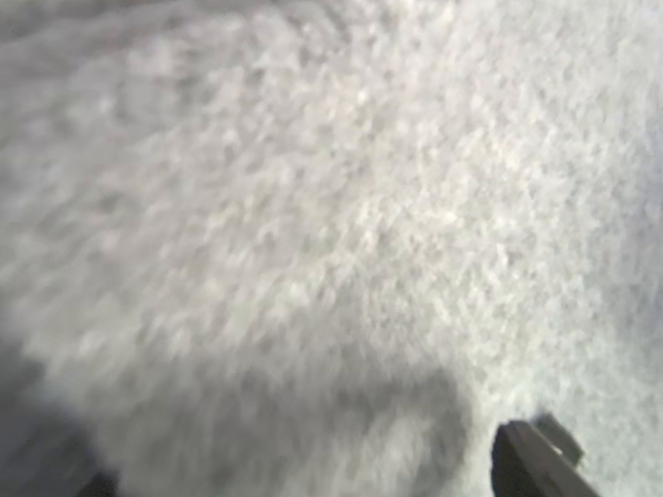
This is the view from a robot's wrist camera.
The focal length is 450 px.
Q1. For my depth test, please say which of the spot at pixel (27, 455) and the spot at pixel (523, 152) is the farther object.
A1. spot at pixel (523, 152)

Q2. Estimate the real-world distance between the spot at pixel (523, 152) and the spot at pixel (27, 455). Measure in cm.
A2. 12.4

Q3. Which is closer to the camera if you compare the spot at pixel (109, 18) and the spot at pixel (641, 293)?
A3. spot at pixel (109, 18)

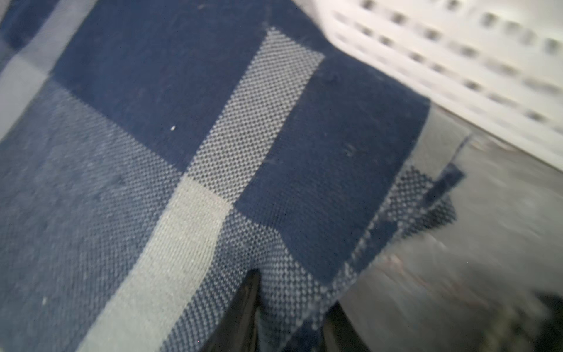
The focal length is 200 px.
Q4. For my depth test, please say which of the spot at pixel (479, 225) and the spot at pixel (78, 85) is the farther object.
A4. spot at pixel (78, 85)

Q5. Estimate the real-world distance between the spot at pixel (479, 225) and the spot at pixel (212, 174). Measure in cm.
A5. 12.9

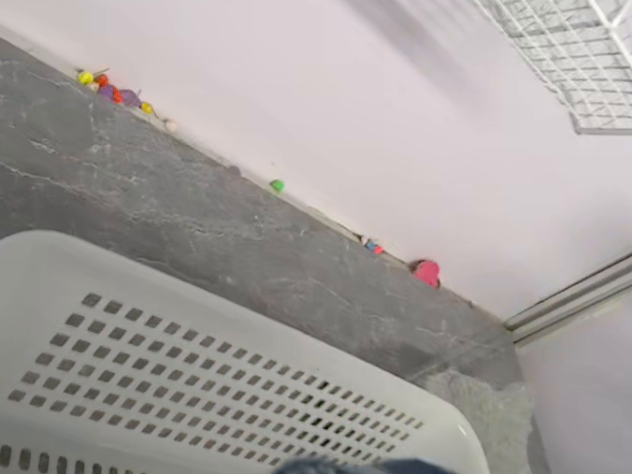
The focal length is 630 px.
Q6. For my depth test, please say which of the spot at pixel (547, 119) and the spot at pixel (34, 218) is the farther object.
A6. spot at pixel (547, 119)

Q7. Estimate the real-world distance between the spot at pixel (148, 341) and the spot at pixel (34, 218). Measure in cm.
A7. 13.5

